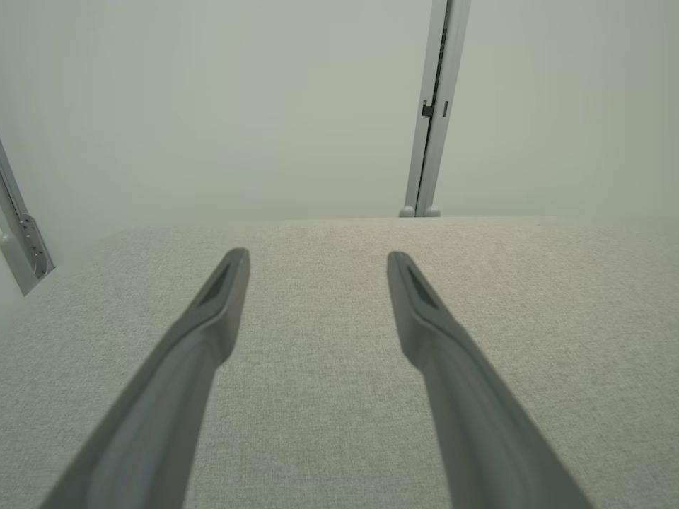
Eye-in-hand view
### Tell me: point x=663, y=488 or point x=113, y=184, which is nearer the camera?
point x=663, y=488

### Would you say point x=151, y=294 or point x=39, y=138 is farther from the camera?
point x=39, y=138

### Measure point x=663, y=488 to point x=67, y=121, straight line.
around 41.6 inches

